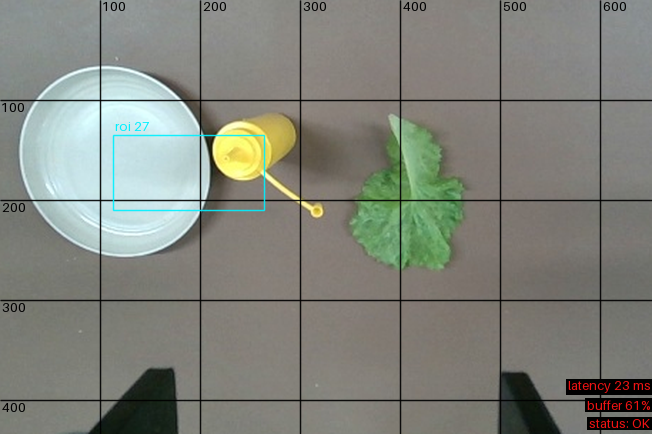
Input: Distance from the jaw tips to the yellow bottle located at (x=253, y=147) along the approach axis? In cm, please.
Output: 27.4 centimetres.
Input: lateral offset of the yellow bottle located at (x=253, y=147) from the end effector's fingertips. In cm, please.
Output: Left by 8.4 centimetres.
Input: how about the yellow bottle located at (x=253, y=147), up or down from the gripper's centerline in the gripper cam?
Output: Up.
